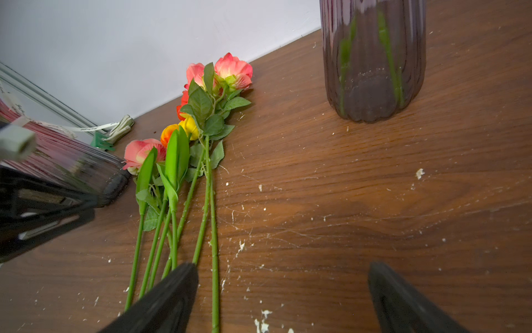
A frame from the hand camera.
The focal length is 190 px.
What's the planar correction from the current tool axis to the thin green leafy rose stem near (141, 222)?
left 20.9cm, then down 11.9cm
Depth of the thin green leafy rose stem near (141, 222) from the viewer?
29.7cm
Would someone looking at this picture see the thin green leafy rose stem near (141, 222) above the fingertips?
yes
